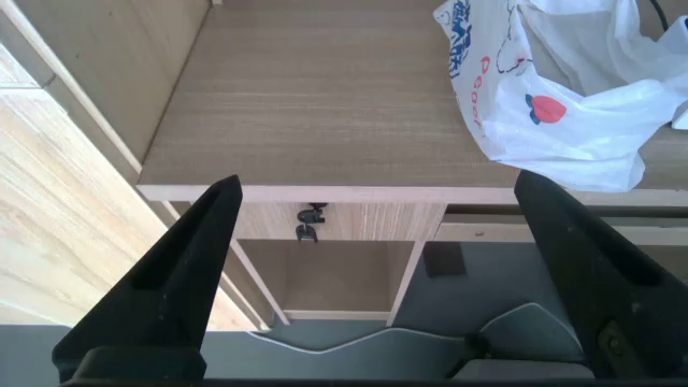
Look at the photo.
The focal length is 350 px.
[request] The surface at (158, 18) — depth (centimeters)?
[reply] Roughly 38.9 centimeters.
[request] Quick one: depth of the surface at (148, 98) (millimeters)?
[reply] Roughly 376 millimeters.
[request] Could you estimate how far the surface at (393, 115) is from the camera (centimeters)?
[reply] Roughly 39.8 centimeters.
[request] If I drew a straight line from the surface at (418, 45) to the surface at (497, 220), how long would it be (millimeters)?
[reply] Roughly 250 millimeters.
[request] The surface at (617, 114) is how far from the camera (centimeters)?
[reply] Roughly 27.5 centimeters.
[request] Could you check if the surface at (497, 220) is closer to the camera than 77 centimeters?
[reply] Yes.
